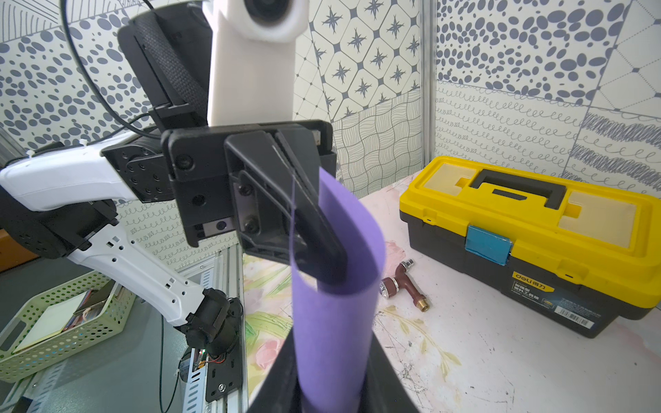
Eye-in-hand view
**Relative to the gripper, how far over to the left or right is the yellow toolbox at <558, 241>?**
33.0 cm to the right

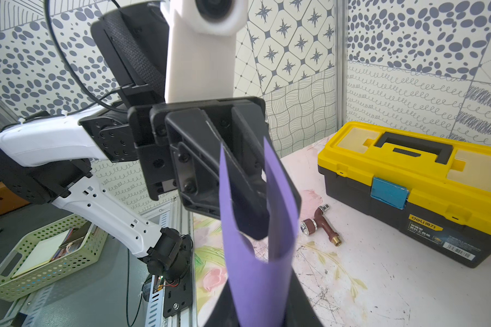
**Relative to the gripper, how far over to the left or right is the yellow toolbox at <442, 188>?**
32.6 cm to the right

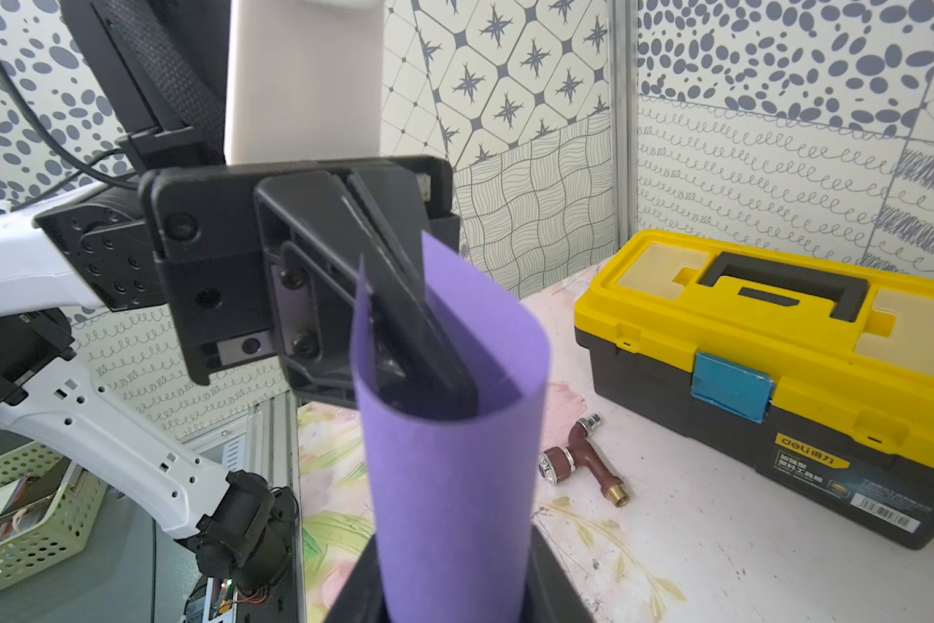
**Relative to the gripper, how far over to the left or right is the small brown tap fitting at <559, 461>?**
13.1 cm to the right

